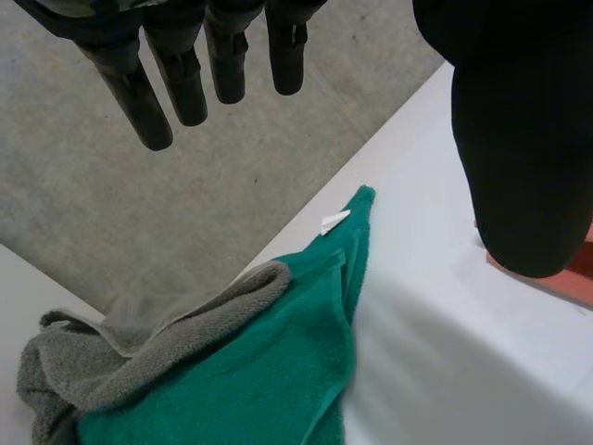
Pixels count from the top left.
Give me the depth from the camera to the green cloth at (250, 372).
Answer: Approx. 0.31 m
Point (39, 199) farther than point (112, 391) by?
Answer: Approx. 0.26 m
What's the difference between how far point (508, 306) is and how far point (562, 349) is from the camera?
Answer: Approx. 0.04 m
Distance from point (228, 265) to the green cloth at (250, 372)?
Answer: Approx. 0.39 m
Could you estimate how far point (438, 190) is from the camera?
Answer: Approx. 0.38 m
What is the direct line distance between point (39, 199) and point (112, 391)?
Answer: Approx. 0.41 m
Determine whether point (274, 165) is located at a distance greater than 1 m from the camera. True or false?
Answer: False
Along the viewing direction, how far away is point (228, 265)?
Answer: Approx. 0.69 m
